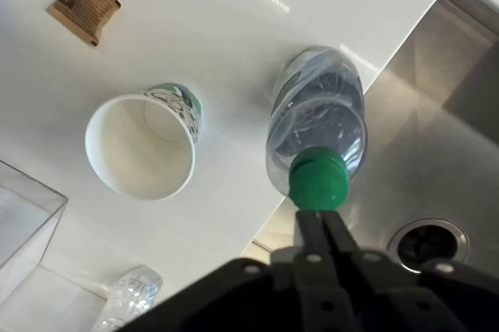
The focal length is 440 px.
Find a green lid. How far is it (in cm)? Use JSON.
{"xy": [318, 180], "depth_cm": 21.8}
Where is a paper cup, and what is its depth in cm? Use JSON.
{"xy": [141, 137], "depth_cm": 42.4}
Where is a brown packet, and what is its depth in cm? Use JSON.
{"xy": [85, 6], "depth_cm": 39.9}
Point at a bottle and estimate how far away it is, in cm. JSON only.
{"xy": [135, 288], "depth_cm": 52.6}
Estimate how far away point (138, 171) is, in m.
0.386
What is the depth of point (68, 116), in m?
0.458
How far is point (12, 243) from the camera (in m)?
0.429
